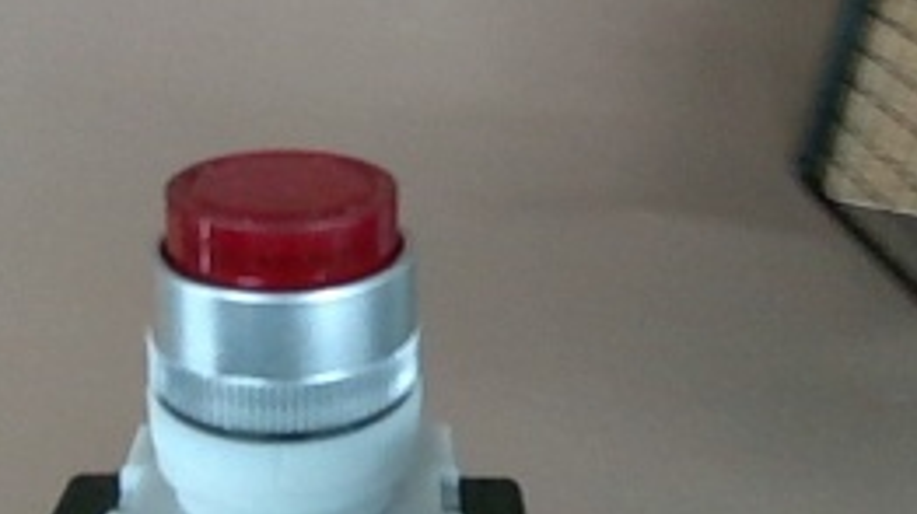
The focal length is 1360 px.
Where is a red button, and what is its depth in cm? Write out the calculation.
Location: (274, 215)
Edges: (166, 220), (397, 220)
Apparent span = 397 - 166 = 231 px
Actual span ≈ 2.2 cm
Distance = focal length * actual span / apparent span = 1360 * 2.2 / 231 = 13.0 cm
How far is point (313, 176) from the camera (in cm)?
14.0
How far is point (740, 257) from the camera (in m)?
0.502
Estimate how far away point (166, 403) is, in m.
0.135
